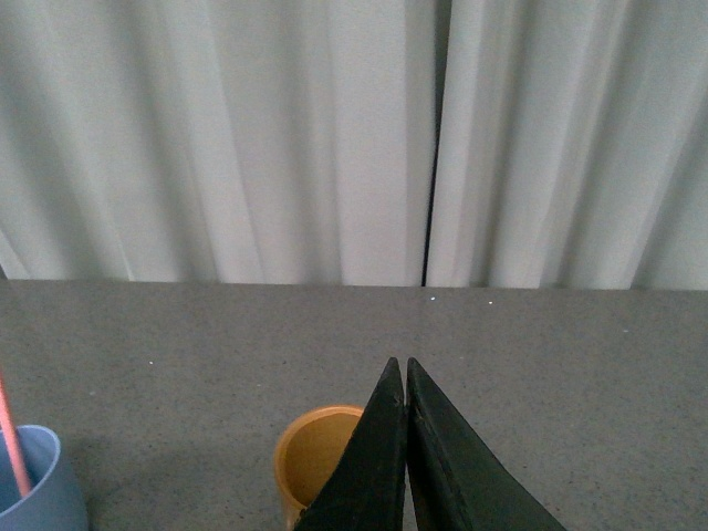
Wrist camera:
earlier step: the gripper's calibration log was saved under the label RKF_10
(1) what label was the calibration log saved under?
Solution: it was saved under the label RKF_10.
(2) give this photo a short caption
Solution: gripper over a grey surface by pale curtains
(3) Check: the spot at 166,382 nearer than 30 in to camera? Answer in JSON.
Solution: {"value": true}
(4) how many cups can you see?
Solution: two cups
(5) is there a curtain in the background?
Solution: yes, there is
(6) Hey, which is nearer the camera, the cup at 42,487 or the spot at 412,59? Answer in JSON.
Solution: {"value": "cup at 42,487"}
